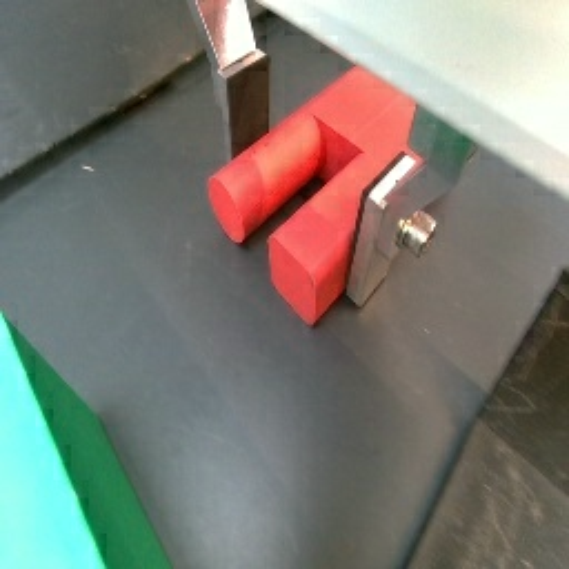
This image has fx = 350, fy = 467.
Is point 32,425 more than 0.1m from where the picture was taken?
No

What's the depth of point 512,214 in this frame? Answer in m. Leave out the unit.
0.154

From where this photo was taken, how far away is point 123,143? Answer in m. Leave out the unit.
0.191

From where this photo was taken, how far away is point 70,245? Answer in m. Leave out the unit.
0.157

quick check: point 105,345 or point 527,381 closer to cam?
point 527,381

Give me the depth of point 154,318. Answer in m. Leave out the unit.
0.136

